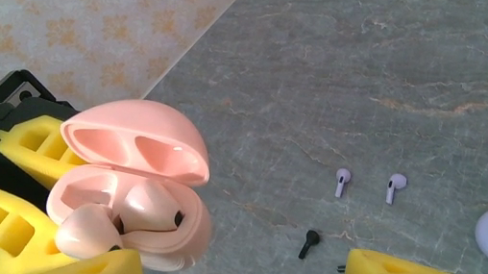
Prompt: What horizontal direction, left or right, takes the pink case @ (140, 146) to the earbud @ (397, 181) in this picture?
Response: Right.

Prompt: The earbud @ (397, 181) doesn't move, so does the pink case @ (140, 146) have to travel farther from the camera or closer to the camera to get to it?
Response: Farther.

